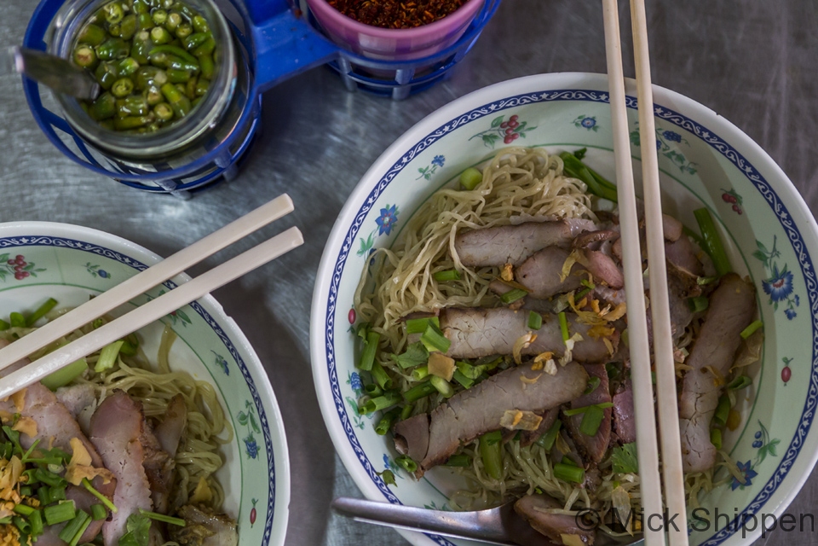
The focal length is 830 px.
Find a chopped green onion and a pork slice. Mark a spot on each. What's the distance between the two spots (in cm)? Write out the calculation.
Chopped green onion: pixel (712, 241), depth ≈ 32.0 cm
Pork slice: pixel (717, 357), depth ≈ 31.3 cm
Difference across the image ≈ 4.4 cm
Depth difference = 32.0 - 31.3 = 0.7 cm
Distance = sqrt(difference across the image^2 + depth difference^2) = sqrt(4.4^2 + 0.7^2) = 4.5 cm
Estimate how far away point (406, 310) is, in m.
0.320
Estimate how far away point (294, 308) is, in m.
0.349
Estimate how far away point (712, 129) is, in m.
0.296
